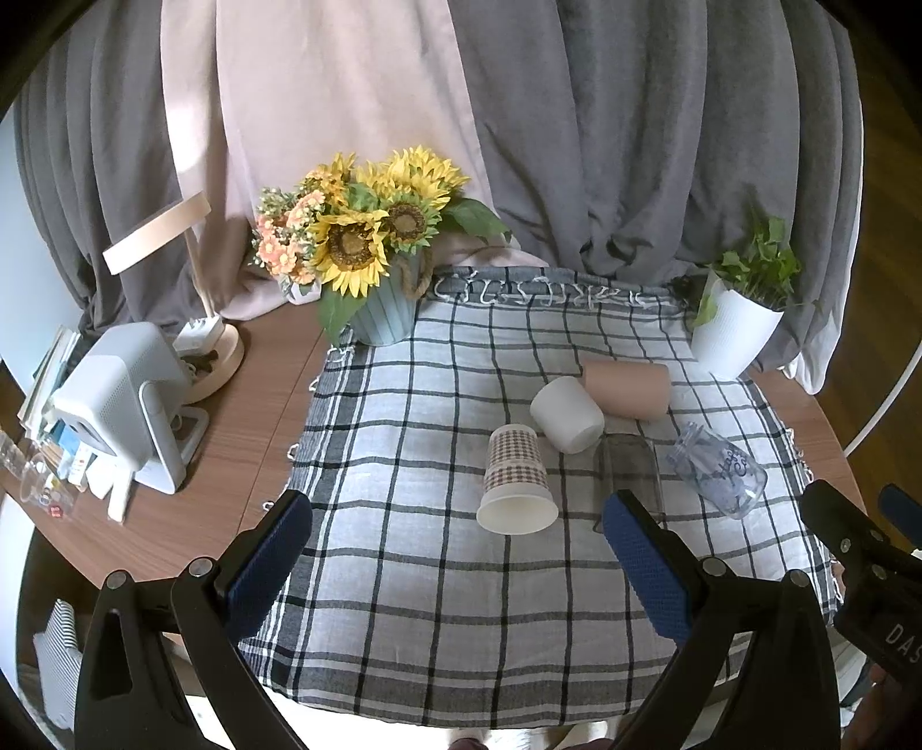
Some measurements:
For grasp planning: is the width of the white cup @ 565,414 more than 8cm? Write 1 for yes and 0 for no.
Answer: 0
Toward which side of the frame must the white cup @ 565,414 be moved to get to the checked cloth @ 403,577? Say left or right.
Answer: left
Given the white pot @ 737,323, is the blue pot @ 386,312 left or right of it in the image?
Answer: left
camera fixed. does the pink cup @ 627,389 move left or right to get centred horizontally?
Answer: left
